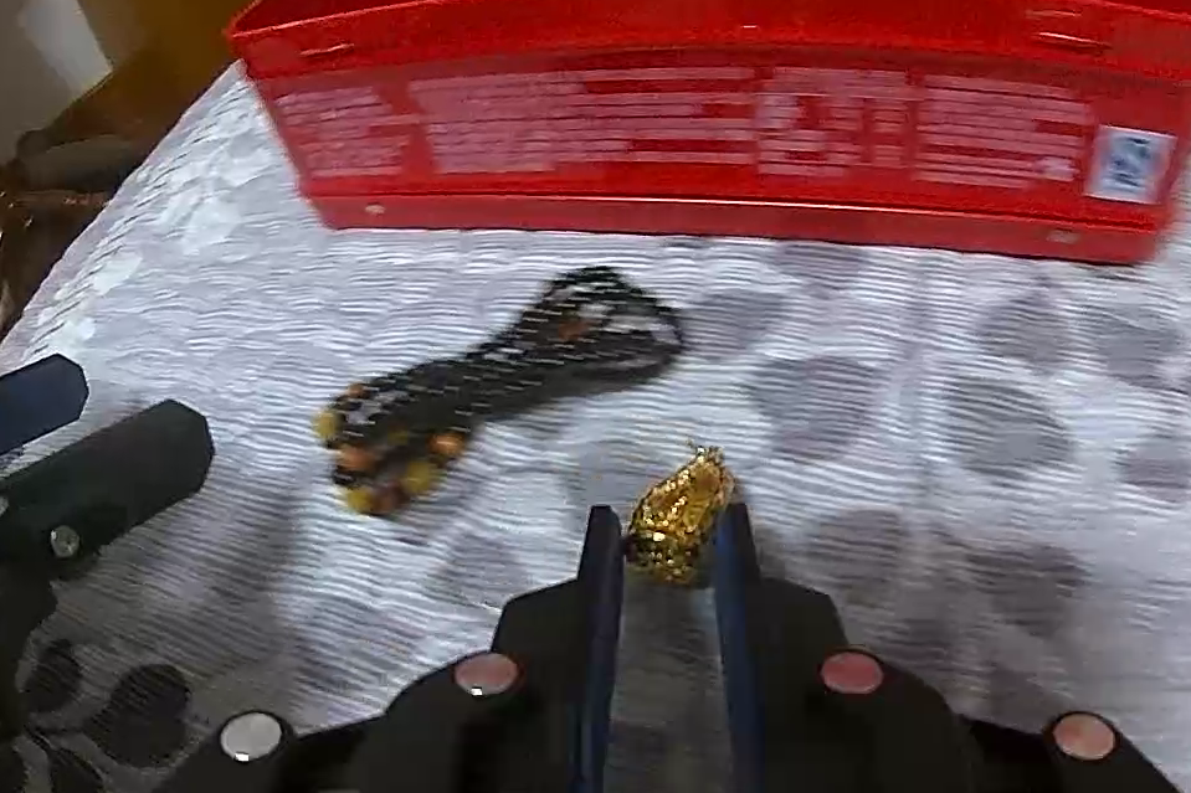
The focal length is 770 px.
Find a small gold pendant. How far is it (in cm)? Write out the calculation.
Pixel: (682, 514)
Edge pixels: (649, 578), (708, 448)
Apparent size = sqrt((708 - 649)^2 + (578 - 448)^2) = 143 px
Real size ≈ 2.6 cm
Distance = focal length * real size / apparent size = 770 * 2.6 / 143 = 14.0 cm
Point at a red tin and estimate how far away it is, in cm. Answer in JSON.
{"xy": [729, 142], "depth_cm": 16.3}
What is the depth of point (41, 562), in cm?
8.4
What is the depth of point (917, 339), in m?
0.160
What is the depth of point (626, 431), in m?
0.155
